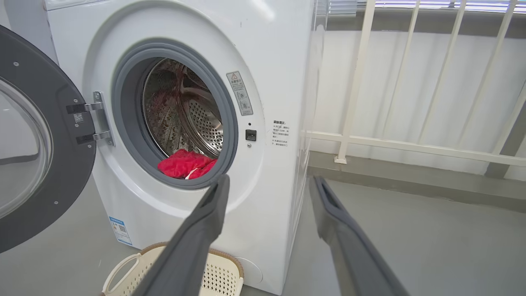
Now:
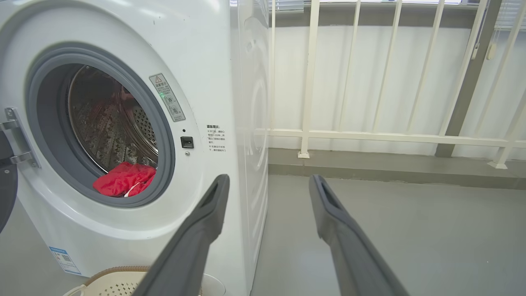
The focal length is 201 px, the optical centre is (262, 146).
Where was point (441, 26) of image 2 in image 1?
[507, 36]
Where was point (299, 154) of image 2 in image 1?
[336, 159]
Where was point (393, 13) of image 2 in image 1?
[454, 21]
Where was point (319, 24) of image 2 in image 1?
[372, 29]
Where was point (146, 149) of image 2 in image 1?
[196, 139]
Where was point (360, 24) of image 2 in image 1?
[415, 30]
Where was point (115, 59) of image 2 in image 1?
[198, 56]
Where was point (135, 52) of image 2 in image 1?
[217, 50]
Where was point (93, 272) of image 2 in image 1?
[146, 244]
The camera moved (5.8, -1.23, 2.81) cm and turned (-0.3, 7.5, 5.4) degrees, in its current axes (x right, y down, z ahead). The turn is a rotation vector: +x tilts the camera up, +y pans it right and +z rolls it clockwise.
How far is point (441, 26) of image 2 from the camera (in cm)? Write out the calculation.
Same point in image 1: (507, 36)
Lens distortion: too large to triangulate
Estimated depth ≈ 92.8 cm
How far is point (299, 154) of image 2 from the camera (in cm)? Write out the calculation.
Same point in image 1: (336, 159)
Lens distortion: small
Without the rotation = (336, 159) rotated by (0.3, -7.5, -5.4) degrees = (308, 152)
Disparity in x = 308 - 299 = 9 px, too small to triangulate
Estimated depth ≈ 112.1 cm
